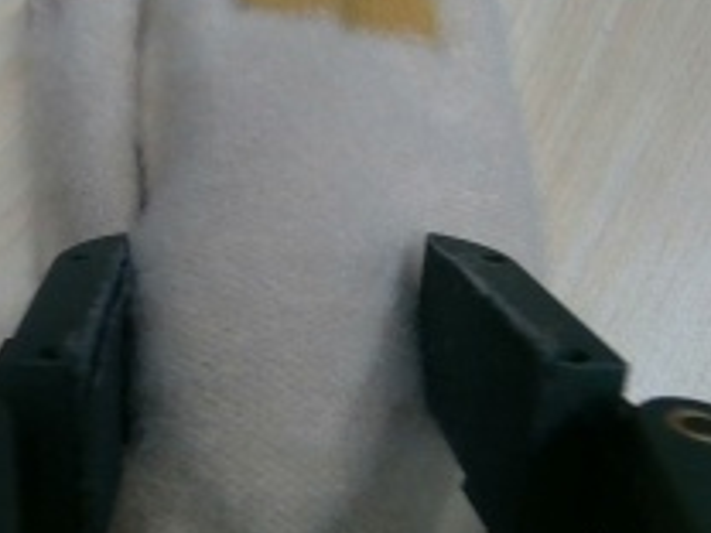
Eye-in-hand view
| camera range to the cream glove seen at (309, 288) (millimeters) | 95 |
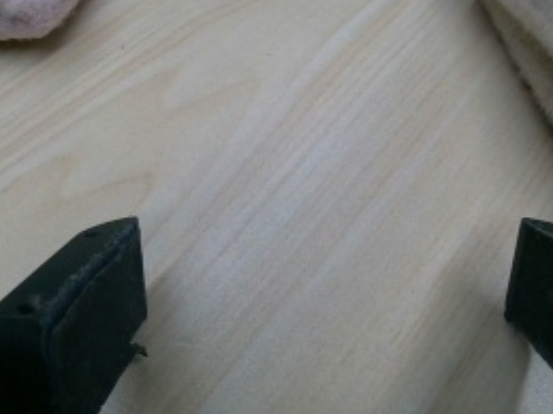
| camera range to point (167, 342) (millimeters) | 99 |
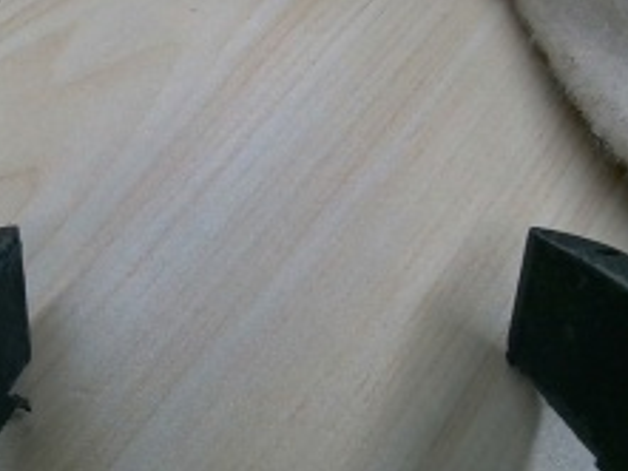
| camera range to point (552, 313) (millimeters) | 87 |
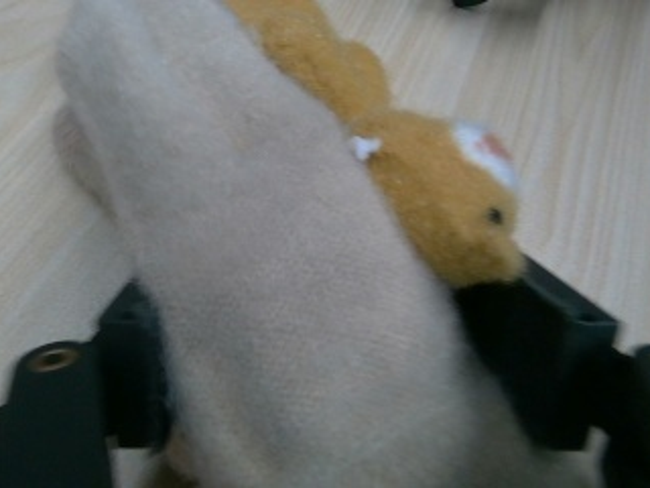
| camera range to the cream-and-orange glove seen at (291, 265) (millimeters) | 73 |
